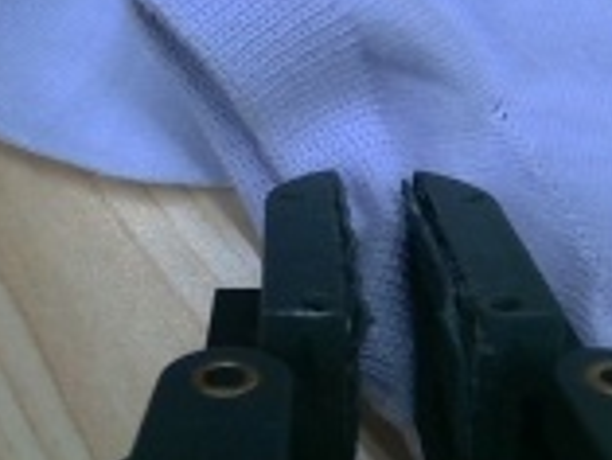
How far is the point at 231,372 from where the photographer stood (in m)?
0.07

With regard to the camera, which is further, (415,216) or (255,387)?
(415,216)

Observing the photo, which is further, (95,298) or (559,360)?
(95,298)

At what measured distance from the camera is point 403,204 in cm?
9.2

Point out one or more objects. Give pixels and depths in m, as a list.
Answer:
- sock (415,52): 0.090 m

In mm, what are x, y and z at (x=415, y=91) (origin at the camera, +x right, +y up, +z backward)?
(12, 15, -92)

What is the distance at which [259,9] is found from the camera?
0.284 ft

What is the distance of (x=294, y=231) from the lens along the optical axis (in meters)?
0.08

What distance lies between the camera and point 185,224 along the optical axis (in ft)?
0.39

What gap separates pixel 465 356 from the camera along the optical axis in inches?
2.83

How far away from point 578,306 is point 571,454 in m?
0.03

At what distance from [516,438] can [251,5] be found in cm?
4.9

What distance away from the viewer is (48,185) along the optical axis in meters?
0.12

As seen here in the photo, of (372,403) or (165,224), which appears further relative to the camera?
(165,224)

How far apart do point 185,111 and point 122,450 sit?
4.6 centimetres

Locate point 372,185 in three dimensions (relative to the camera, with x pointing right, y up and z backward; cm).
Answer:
(0.7, 0.5, -9.3)

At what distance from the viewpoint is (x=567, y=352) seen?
0.237 feet
